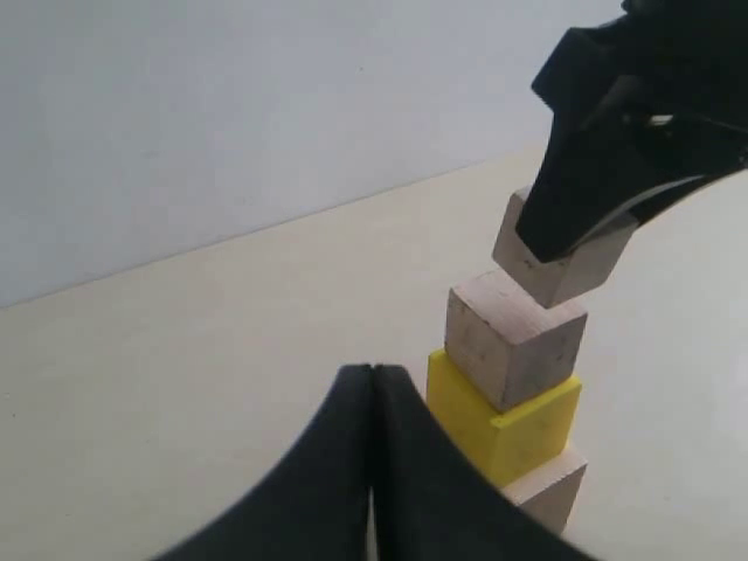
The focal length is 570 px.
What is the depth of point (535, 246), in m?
0.24
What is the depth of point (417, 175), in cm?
78.1
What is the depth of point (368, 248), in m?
0.66
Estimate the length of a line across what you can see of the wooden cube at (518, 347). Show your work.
Actual size ≈ 7.2 cm
Endpoints: (447, 316), (570, 371)
Size in pixels = √((570 − 447)² + (371 − 316)²) = 135 px
